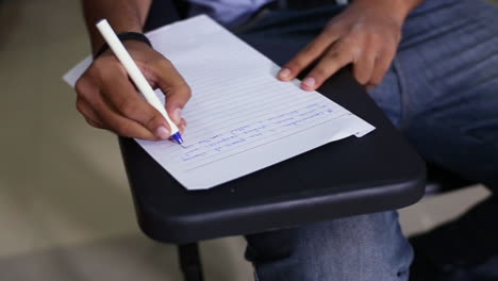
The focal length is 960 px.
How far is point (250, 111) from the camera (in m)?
0.835
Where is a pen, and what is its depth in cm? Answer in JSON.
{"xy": [135, 75], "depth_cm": 79.1}
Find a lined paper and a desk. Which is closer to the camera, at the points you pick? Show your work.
Lined paper: at (237, 108), depth ≈ 84.1 cm
Desk: at (285, 183), depth ≈ 75.0 cm
Compare the depths: 75.0 < 84.1
Answer: desk
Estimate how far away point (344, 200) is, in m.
0.737
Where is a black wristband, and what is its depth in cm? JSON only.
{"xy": [123, 38], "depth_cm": 89.1}
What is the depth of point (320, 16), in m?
1.113
